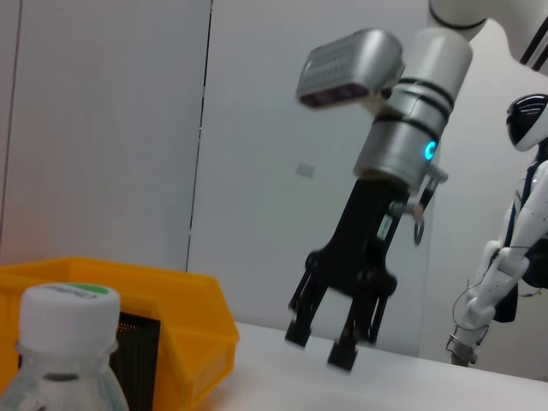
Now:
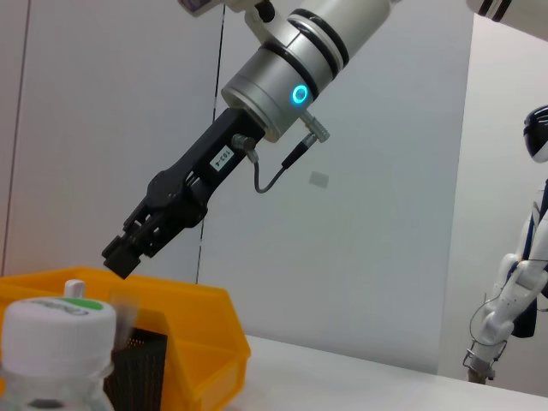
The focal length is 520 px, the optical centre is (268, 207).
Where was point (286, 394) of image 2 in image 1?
[273, 376]
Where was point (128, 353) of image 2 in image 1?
[123, 337]
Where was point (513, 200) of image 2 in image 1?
[496, 188]
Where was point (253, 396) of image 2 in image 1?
[242, 379]
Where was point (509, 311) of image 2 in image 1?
[490, 296]
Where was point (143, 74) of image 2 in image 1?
[132, 67]
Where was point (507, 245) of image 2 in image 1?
[490, 231]
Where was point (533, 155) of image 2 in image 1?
[515, 144]
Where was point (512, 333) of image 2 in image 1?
[494, 318]
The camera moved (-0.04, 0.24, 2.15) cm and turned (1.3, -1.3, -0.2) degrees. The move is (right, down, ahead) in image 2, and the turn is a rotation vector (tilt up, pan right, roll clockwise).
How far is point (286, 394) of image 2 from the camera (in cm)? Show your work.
Match in image 1: (273, 376)
Lens distortion: small
Corrected for the turn = (273, 376) rotated by (-1.3, 1.3, 0.2) degrees = (284, 389)
Disparity in y = 389 - 394 = -5 px, too small to triangulate
Depth by eye: about 58.6 cm
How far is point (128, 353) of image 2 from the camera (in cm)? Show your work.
Match in image 1: (123, 337)
Lens distortion: small
Corrected for the turn = (123, 337) rotated by (-1.3, 1.3, 0.2) degrees = (134, 348)
Disparity in x = 134 - 128 = 6 px, too small to triangulate
Depth by eye: about 33.9 cm
